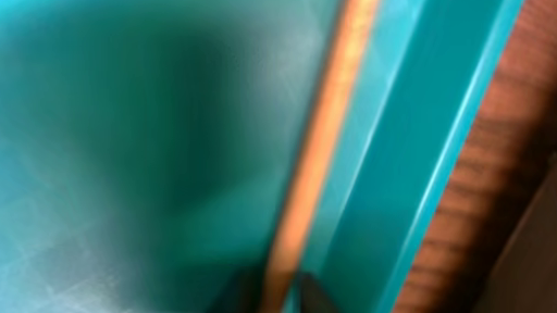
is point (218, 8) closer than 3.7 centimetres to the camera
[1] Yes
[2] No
[2] No
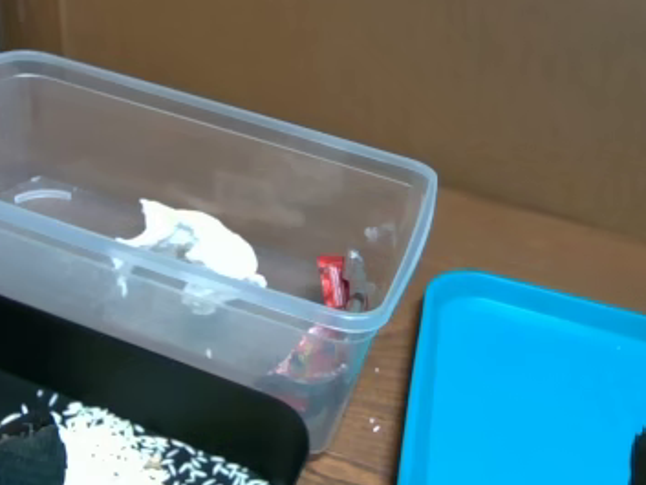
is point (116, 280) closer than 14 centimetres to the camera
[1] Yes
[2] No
[2] No
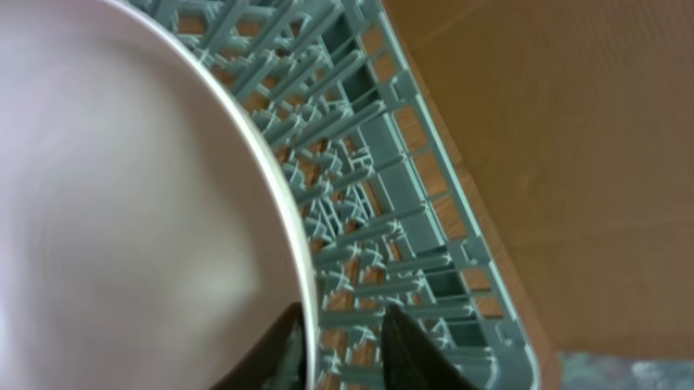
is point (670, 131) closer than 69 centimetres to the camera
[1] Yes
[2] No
[1] Yes
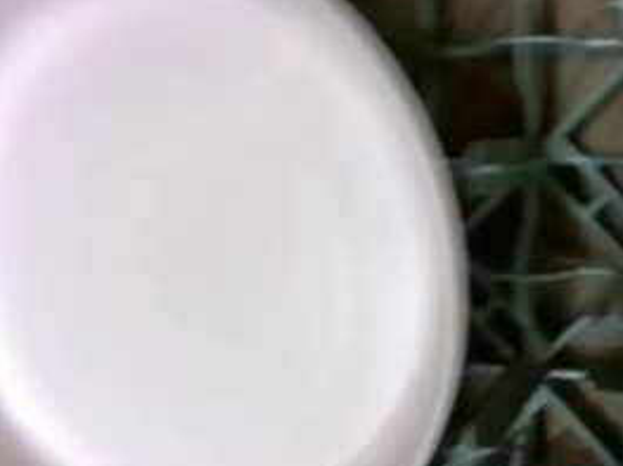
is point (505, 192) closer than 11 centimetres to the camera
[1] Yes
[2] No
[2] No
